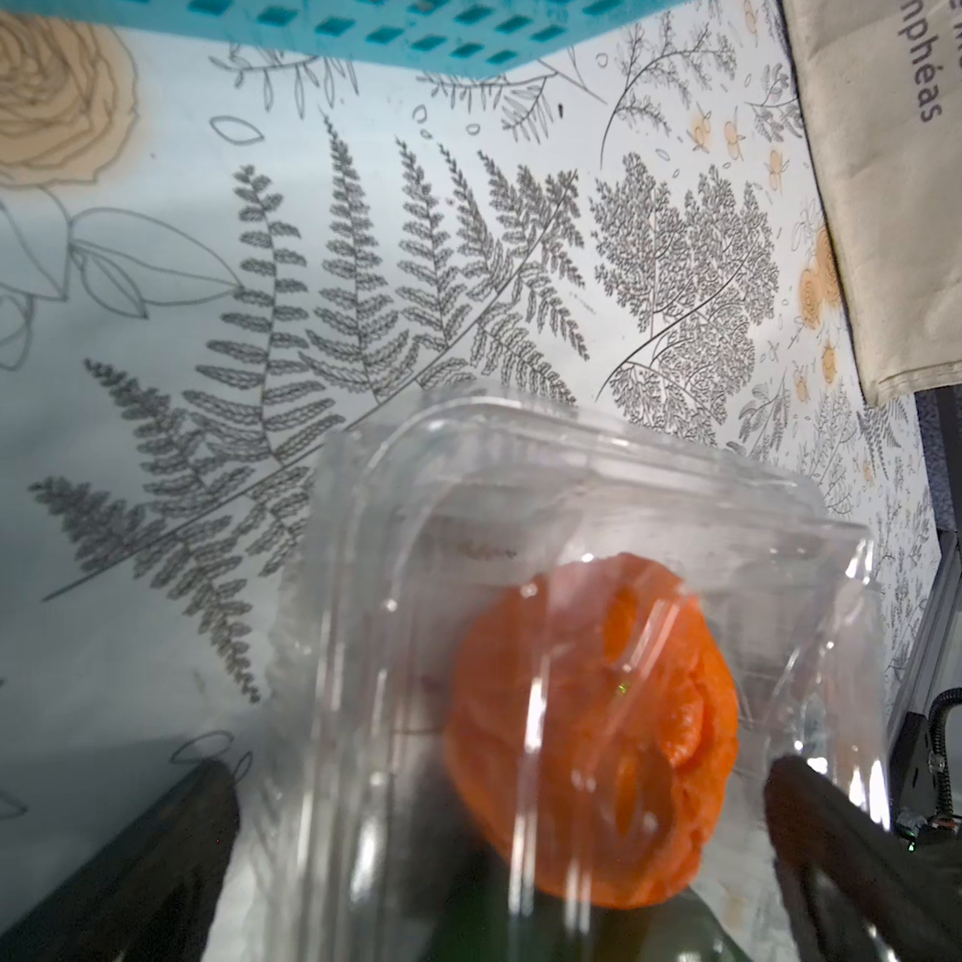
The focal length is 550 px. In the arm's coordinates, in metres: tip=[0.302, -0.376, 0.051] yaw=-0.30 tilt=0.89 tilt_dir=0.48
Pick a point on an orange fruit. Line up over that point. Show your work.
Orange fruit: at (562, 713)
Spot straight below the gripper: (393, 732)
Error right in the image ≈ 0.010 m
Error up in the image ≈ 0.011 m
Image right, in the arm's axes = (cos(yaw), sin(yaw)) = (cos(-0.30), sin(-0.30)) = (0.955, -0.296)
Image up, in the arm's axes = (-sin(yaw), cos(yaw)) = (0.296, 0.955)
Move = error right · image right + error up · image up = 0.010 · (0.955, -0.296) + 0.011 · (0.296, 0.955) = (0.013, 0.008) m
Target = tip + move = (0.302, -0.376) + (0.013, 0.008) = (0.315, -0.368) m
Distance to move = √(0.013² + 0.008²) = 0.015 m
Lined up already (within 0.02 m)? 0.015 < 0.02, so yes
